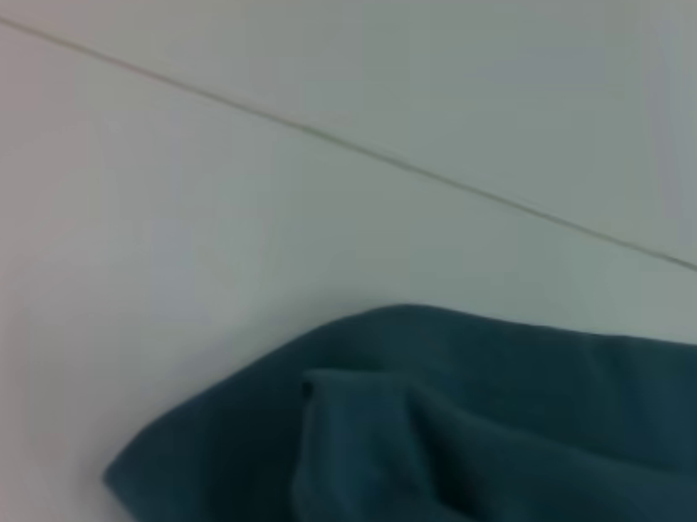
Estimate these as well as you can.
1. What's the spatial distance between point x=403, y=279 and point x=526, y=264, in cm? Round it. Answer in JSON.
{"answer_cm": 5}
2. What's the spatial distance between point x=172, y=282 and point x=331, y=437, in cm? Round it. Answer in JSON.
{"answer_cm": 5}
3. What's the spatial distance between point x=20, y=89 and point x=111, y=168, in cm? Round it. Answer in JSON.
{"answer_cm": 3}
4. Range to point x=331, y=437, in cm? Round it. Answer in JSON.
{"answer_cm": 24}
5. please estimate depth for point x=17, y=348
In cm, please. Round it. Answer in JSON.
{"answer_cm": 22}
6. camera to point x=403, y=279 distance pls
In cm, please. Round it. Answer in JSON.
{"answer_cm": 29}
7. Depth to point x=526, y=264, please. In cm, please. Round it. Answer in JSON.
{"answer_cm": 32}
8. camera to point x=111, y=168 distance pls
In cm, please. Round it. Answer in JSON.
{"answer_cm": 26}
